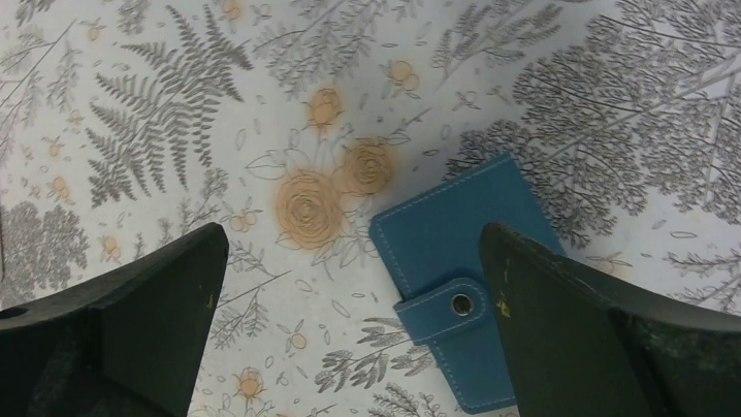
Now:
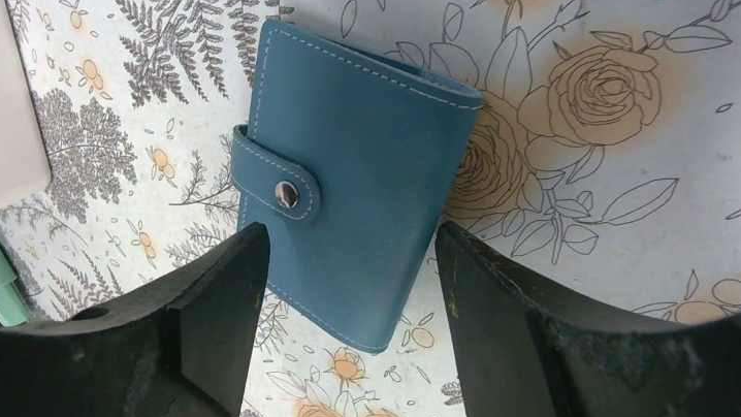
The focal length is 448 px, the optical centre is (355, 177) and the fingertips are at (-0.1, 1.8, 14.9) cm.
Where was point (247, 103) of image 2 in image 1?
[179, 196]
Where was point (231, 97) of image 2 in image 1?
[168, 192]
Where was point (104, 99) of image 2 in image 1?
[68, 204]
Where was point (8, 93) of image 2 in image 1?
out of view
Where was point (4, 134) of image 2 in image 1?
out of view
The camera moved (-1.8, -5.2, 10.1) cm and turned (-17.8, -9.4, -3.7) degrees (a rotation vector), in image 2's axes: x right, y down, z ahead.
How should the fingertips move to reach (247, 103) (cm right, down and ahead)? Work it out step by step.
Match in image 1: (179, 196)
Lens distortion: small
Corrected for the turn = (179, 196) rotated by (17.8, 9.4, 3.7) degrees = (258, 47)
Parallax in y = 47 - 103 = -56 px
Pixels from centre = 47 - 177 = -130 px
Depth = (focal length * move down - pixels from centre * move ahead) / parallax = (448 * (-5.2) - (-130) * 10.1) / (-56) = (-2329.6 - (-1313)) / (-56) = -1016.6 / (-56) = 18.2 cm
Right of the camera = (x - centre x) * depth / focal length = (247 - 355) * 18.2 / 448 = -4.4 cm
Down from the camera = (y - centre y) * depth / focal length = (103 - 177) * 18.2 / 448 = -3.0 cm
Offset = (right, down, depth) - fingertips = (-4.4, -3.0, 18.2) - (-0.1, 1.8, 14.9) = (-4.3, -4.8, 3.3) cm
Would the fingertips close on that exact spot? no
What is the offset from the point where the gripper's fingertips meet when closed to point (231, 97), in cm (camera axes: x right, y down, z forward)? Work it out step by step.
Match in image 1: (168, 192)
Lens distortion: small
Corrected for the turn = (168, 192) rotated by (17.8, 9.4, 3.7) degrees = (248, 42)
Parallax in y = 42 - 97 = -55 px
Pixels from centre = 42 - 177 = -135 px
Depth = (focal length * move down - pixels from centre * move ahead) / parallax = (448 * (-5.2) - (-135) * 10.1) / (-55) = (-2329.6 - (-1363.5)) / (-55) = -966.1 / (-55) = 17.6 cm
Right of the camera = (x - centre x) * depth / focal length = (231 - 355) * 17.6 / 448 = -4.9 cm
Down from the camera = (y - centre y) * depth / focal length = (97 - 177) * 17.6 / 448 = -3.1 cm
Offset = (right, down, depth) - fingertips = (-4.9, -3.1, 17.6) - (-0.1, 1.8, 14.9) = (-4.8, -4.9, 2.7) cm
Would the fingertips close on that exact spot? no
